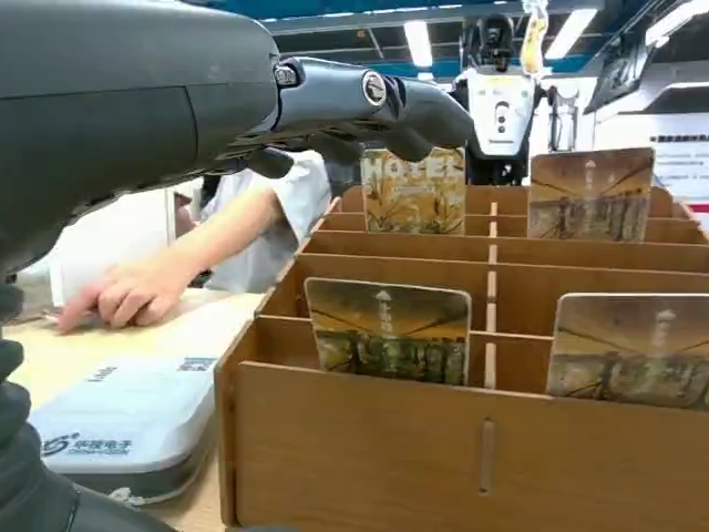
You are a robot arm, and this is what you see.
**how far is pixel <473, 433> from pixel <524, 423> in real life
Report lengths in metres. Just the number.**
0.016

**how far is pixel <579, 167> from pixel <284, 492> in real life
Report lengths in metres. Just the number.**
0.180

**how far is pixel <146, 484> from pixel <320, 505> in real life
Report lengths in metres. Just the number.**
0.070

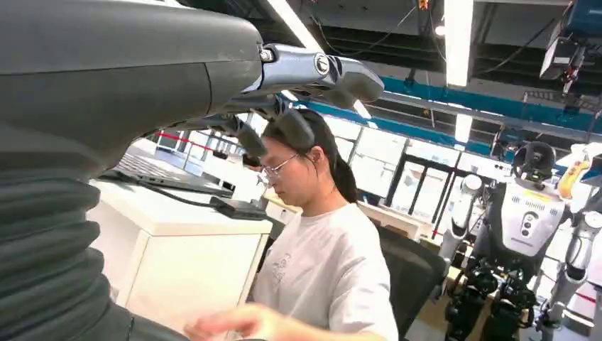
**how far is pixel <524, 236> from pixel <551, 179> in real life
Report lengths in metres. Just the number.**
0.307

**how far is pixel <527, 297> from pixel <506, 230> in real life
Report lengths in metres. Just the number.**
0.327

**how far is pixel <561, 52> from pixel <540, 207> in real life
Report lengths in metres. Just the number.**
0.718

